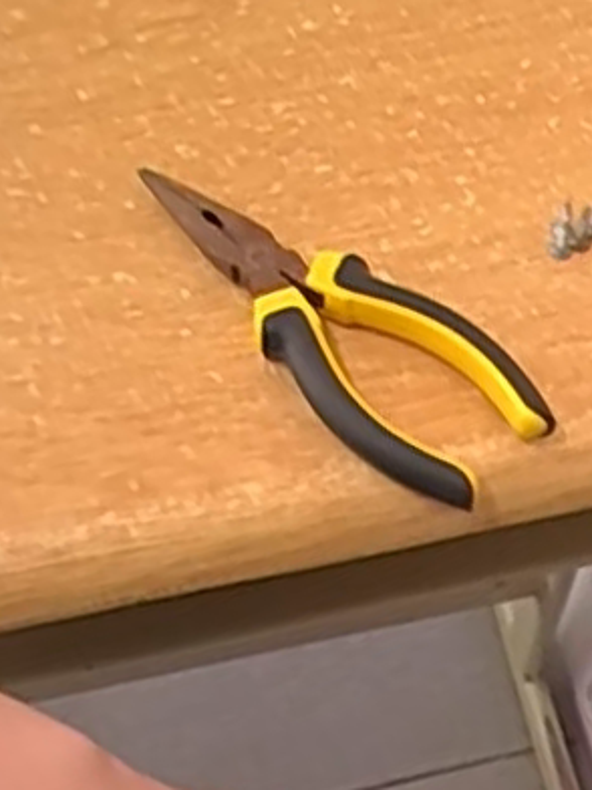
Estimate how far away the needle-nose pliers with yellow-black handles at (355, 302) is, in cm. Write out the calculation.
Edge pixels: (146, 169), (529, 440)
True size: about 14.5 cm
Size in the image = sqrt((529 - 146)^2 + (440 - 169)^2) = 469 px
Focal length: about 1280 px
Depth = focal length * true size / size in the image = 1280 * 14.5 / 469 = 39.6 cm
